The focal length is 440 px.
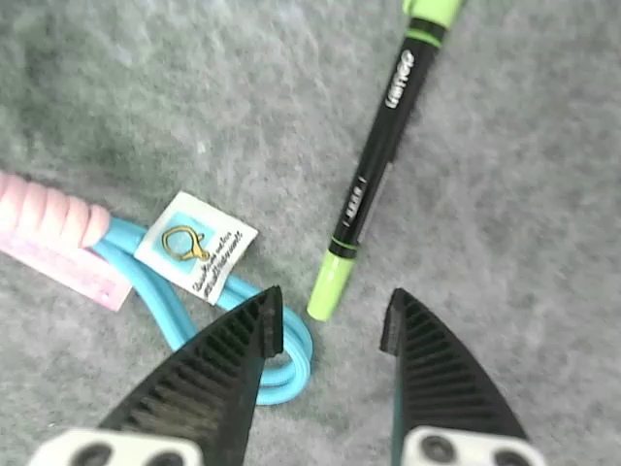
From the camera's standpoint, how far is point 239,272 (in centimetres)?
16.1

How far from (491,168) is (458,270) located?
1.52 inches

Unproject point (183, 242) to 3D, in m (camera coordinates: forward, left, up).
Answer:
(0.149, 0.046, -0.003)

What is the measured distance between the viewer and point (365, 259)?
160 mm

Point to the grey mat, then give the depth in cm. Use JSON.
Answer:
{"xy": [506, 146], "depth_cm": 15.0}

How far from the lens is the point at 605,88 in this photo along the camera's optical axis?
0.476 ft

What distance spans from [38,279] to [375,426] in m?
0.142

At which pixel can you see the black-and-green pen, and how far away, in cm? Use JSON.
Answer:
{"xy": [373, 176], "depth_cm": 14.3}

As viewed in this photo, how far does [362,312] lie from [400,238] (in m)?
0.032

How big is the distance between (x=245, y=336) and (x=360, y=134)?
0.253 feet

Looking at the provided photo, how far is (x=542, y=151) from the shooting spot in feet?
0.494

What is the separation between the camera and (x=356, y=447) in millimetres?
184

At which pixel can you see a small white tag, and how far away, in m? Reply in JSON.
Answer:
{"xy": [194, 248], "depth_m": 0.149}

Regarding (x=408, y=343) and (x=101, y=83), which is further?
(x=101, y=83)

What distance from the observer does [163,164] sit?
5.87 inches

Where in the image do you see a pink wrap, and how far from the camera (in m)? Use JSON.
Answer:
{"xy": [49, 209], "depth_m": 0.141}

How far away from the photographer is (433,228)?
0.158 meters

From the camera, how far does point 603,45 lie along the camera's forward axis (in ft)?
0.464

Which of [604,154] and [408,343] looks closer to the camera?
[408,343]

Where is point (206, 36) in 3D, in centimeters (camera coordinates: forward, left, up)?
(13.8, 3.6, 6.2)
